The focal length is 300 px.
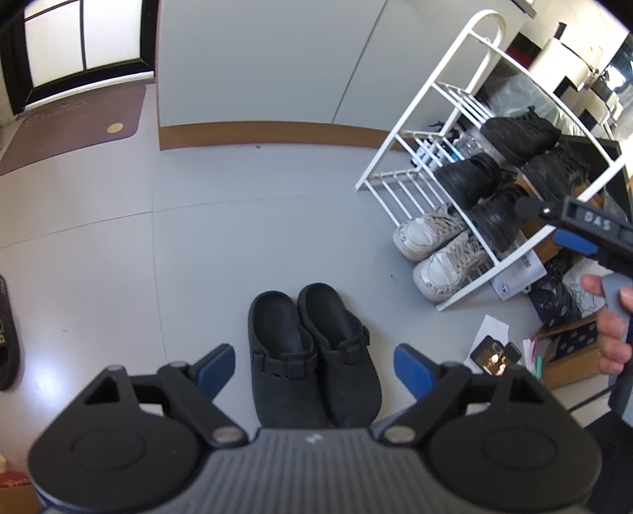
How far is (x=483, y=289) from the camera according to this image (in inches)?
31.07

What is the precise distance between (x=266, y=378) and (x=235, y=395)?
8.1 cm

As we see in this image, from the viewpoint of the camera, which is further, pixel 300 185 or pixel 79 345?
pixel 300 185

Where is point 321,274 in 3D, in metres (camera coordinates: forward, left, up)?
(0.642, -0.016, 0.011)

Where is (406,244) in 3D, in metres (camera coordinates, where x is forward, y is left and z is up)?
(0.641, -0.211, 0.078)

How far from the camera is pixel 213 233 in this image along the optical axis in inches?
24.05

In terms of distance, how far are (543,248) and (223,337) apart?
39.00 inches

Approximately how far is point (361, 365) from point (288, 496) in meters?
0.469

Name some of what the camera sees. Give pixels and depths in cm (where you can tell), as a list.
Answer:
- pale grey floor (237,237): 62.4 cm
- dark sandal (7,335)
- brown doormat (76,126)

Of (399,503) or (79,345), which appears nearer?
(399,503)

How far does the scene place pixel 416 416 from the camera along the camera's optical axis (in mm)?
67

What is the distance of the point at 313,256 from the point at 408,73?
1.984 feet

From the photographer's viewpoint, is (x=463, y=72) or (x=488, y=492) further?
(x=463, y=72)

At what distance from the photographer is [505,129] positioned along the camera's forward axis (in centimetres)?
35.9

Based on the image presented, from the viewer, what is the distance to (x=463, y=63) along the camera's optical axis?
629mm

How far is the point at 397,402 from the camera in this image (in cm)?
55.1

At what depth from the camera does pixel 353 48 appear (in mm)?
554

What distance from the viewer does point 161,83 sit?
0.488m
